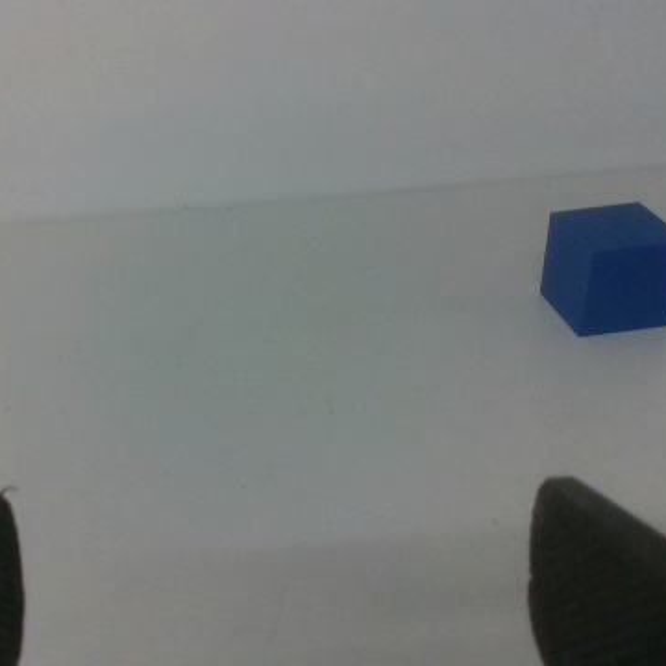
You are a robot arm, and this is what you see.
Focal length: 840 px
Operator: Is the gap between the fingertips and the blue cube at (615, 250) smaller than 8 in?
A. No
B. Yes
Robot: A
